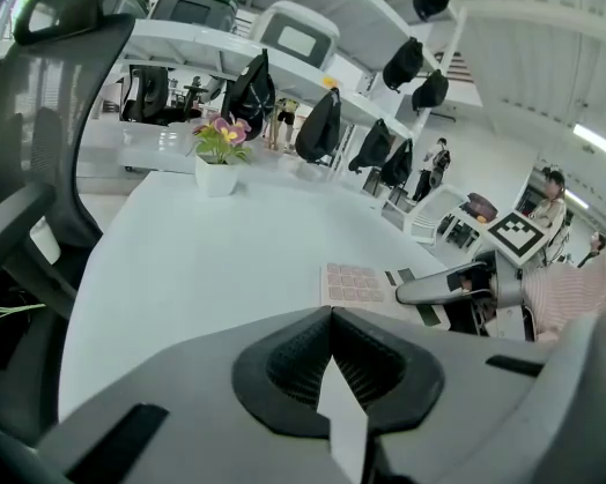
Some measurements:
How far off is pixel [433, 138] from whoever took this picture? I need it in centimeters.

303.8

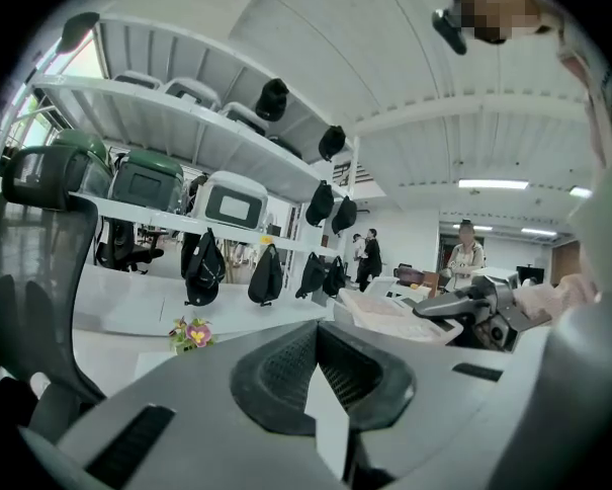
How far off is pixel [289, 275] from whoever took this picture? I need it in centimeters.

148.2

